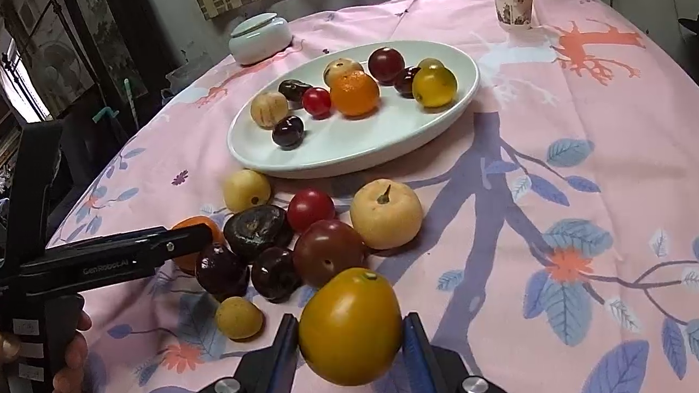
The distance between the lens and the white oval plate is 29.1 centimetres.
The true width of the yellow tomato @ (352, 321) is 3.6 centimetres.
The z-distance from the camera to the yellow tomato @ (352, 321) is 10.7 centimetres.
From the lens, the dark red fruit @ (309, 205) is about 22.1 centimetres away.
